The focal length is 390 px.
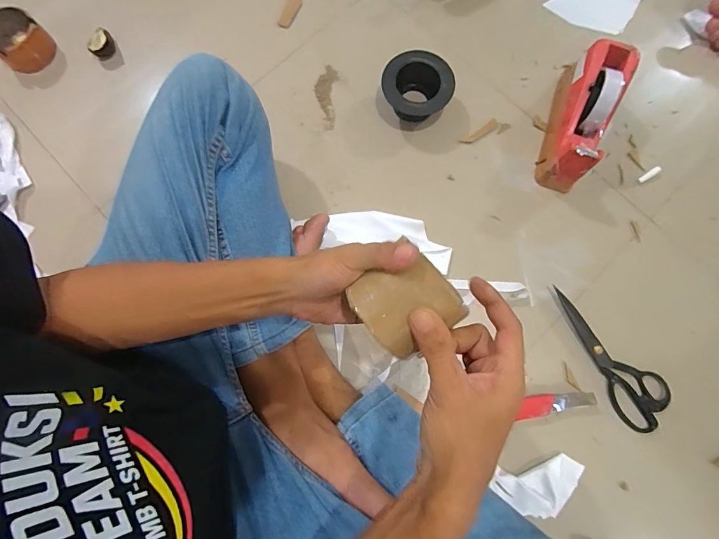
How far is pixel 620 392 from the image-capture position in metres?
0.545

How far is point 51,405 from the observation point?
25.7cm

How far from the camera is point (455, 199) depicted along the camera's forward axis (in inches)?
24.13

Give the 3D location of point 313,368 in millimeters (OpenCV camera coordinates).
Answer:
(-60, 128, 502)

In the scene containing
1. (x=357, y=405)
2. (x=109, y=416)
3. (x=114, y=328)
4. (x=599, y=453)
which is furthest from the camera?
(x=599, y=453)

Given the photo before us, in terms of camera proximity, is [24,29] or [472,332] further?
[24,29]

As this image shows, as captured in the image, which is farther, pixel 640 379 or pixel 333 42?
pixel 333 42

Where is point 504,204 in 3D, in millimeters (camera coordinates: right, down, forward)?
(227, -101, 610)

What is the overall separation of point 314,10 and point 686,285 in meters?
0.751

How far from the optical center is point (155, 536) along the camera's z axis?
0.301 m

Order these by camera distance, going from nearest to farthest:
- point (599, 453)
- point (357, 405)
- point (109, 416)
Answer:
point (109, 416), point (357, 405), point (599, 453)

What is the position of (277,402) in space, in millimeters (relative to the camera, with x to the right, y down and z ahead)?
(-93, 152, 442)

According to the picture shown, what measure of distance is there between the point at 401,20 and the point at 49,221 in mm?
667

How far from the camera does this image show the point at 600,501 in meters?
0.517

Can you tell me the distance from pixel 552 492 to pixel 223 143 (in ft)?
1.994

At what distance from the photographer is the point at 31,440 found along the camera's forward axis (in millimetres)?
254

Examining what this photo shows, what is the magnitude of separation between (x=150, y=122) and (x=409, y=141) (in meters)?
0.372

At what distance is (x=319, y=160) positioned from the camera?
62.0 cm

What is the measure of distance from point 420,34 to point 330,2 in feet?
0.551

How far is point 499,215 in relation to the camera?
60.6cm

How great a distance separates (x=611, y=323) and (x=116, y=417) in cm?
64.0

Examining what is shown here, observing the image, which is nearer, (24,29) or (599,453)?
(599,453)

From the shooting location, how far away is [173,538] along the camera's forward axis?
30.8cm
